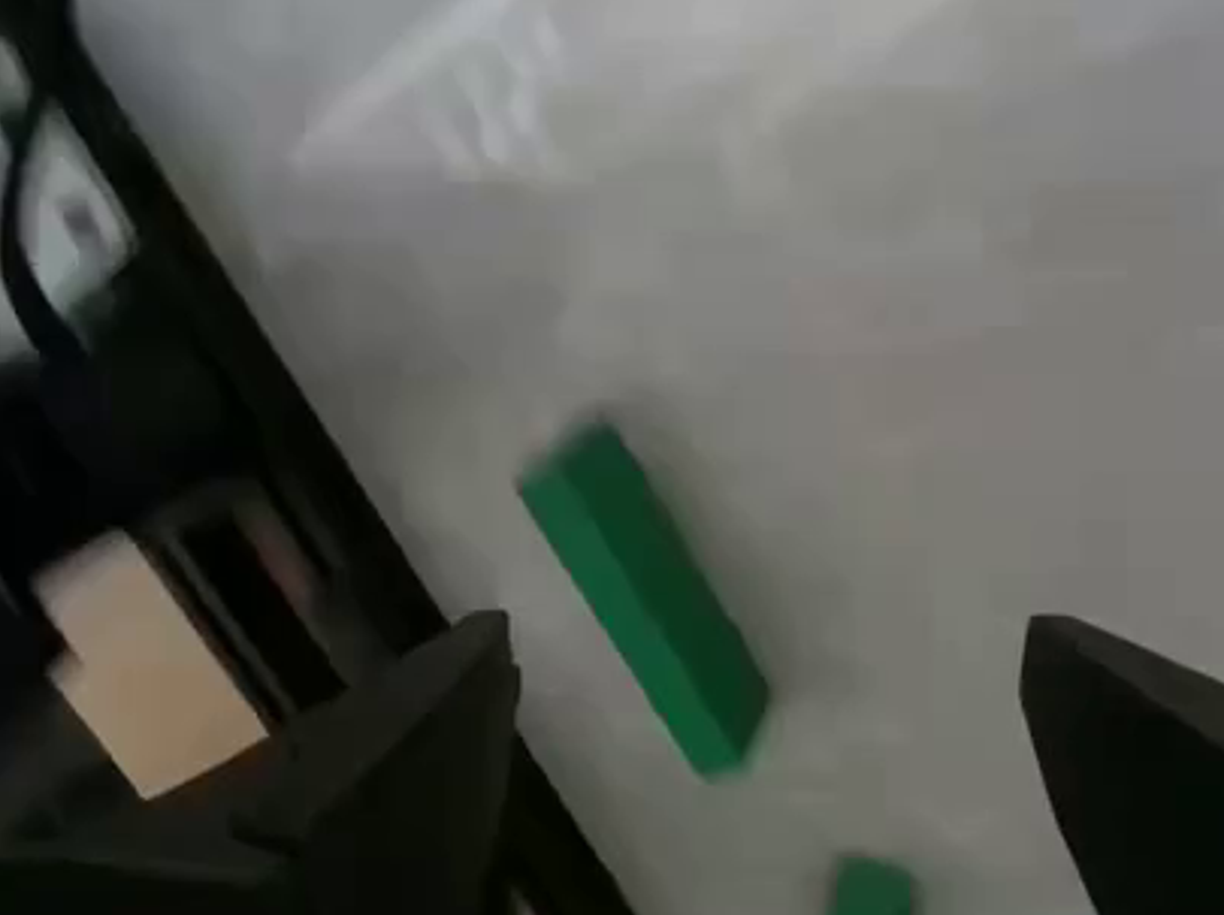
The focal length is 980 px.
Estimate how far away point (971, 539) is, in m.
0.234
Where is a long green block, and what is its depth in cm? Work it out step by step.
Pixel: (593, 502)
Edge pixels: (558, 447), (749, 752)
Size in pixels = sqrt((749 - 558)^2 + (752 - 447)^2) = 360 px
Physical size: about 9.0 cm
Distance from the camera = focal length * physical size / size in pixels = 980 * 9.0 / 360 = 24.5 cm
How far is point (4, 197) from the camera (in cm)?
25.5
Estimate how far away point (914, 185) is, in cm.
20.6
